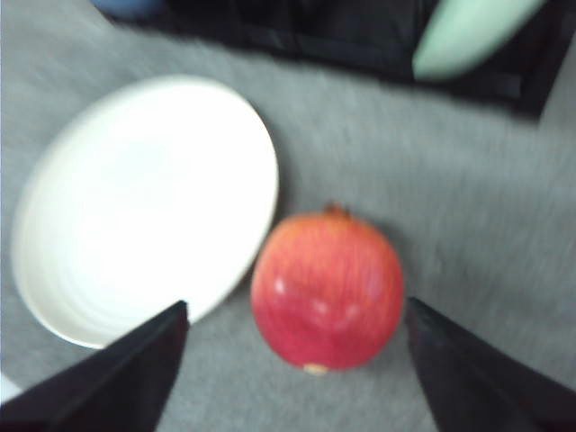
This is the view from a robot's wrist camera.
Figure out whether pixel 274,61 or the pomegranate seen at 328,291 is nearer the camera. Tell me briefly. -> The pomegranate seen at 328,291 sits closer.
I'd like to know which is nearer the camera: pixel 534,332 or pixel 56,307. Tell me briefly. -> Should be pixel 534,332.
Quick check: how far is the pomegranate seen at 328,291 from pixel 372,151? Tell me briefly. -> I'd say 13.3 cm.
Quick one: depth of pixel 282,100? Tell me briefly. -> Close to 31.9 cm.
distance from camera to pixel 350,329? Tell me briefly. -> I'd estimate 17.4 cm.
